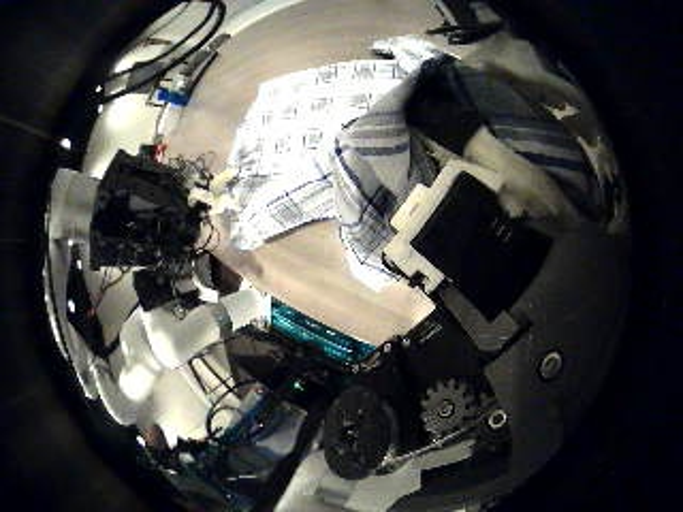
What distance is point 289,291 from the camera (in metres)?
0.290

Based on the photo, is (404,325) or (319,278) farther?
(319,278)

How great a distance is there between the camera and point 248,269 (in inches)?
12.87

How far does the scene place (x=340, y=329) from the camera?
26.0 cm

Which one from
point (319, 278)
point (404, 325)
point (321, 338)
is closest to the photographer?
point (404, 325)

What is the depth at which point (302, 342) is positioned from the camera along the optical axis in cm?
42.4

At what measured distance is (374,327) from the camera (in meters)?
0.236

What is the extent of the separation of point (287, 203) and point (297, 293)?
0.156 meters

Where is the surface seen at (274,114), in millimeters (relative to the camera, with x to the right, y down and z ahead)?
(-108, -241, 215)

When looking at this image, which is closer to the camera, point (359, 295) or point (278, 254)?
point (359, 295)

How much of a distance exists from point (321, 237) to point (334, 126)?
6.50 inches

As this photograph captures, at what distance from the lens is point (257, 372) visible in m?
0.343

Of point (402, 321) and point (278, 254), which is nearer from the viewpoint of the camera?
point (402, 321)

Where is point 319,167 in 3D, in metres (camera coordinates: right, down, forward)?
(-0.023, -0.116, 0.206)

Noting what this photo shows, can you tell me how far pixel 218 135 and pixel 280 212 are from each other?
0.365 metres

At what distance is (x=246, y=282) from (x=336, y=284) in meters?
0.350

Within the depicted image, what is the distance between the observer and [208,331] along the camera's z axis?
27.8cm

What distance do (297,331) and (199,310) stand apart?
266 millimetres

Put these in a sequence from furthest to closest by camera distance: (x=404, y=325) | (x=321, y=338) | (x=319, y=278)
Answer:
(x=321, y=338) > (x=319, y=278) > (x=404, y=325)

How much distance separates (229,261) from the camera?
353 millimetres

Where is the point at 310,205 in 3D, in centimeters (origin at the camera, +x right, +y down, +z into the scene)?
(-3.6, -6.6, 22.6)

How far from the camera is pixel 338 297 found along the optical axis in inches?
9.93

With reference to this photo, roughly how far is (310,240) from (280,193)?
0.086m
